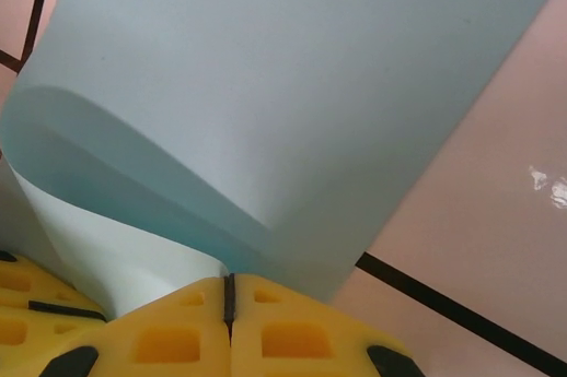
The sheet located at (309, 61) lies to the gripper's right.
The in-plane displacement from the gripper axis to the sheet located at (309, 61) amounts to 17 mm to the right and 46 mm up.
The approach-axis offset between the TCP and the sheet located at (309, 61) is 23 mm.
